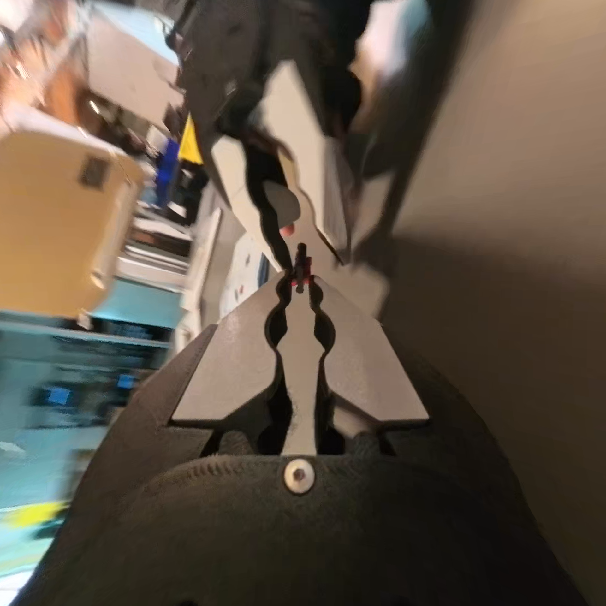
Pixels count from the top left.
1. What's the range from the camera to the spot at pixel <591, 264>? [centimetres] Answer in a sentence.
The spot at pixel <591, 264> sits 8.0 cm from the camera.
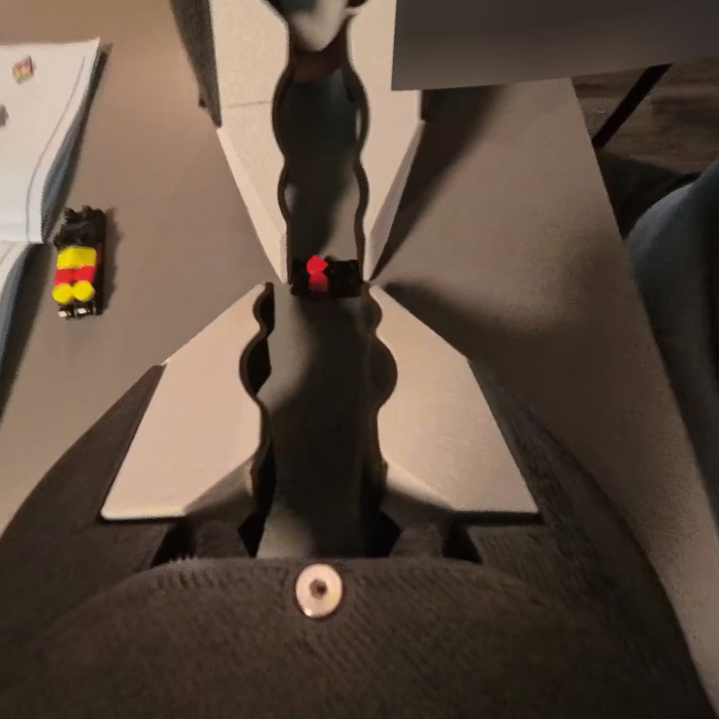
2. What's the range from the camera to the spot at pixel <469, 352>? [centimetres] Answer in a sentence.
The spot at pixel <469, 352> sits 16.6 cm from the camera.
